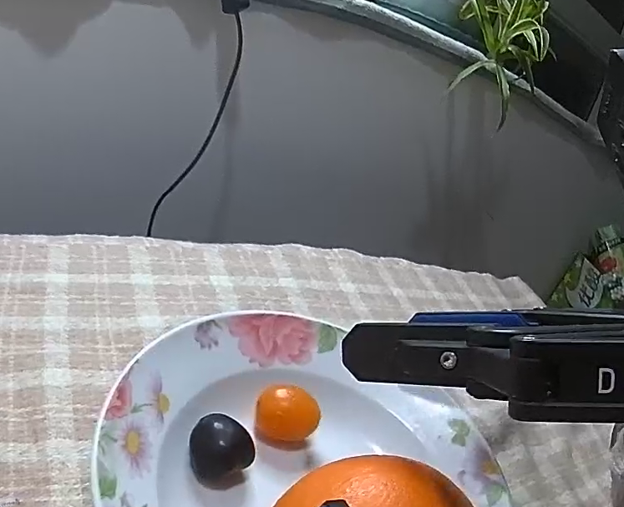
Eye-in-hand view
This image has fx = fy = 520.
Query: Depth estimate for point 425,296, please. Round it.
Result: 40 cm
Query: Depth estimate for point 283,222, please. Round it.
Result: 56 cm
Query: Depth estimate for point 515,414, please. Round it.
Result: 12 cm
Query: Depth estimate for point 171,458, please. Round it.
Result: 17 cm
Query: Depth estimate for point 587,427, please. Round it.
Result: 35 cm
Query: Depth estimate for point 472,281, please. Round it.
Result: 47 cm
